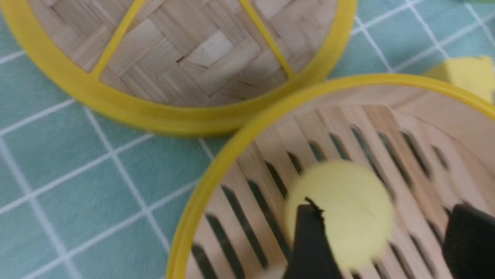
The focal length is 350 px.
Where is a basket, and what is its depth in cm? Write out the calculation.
Pixel: (178, 65)
Edge pixels: (39, 67), (333, 67)
Size in the image = 333 − 39 = 294 px
Real size ≈ 16.6 cm
Depth = focal length × real size ÷ size in the image = 350 × 16.6 ÷ 294 = 19.8 cm
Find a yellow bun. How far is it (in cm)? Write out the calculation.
Pixel: (344, 188)
Edge pixels: (294, 184), (388, 238)
Size in the image = √((388 − 294)² + (238 − 184)²) = 108 px
Real size ≈ 4.7 cm
Depth = focal length × real size ÷ size in the image = 350 × 4.7 ÷ 108 = 15.2 cm
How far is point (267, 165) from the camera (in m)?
0.177
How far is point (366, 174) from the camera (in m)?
0.154
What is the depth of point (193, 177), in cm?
20.9
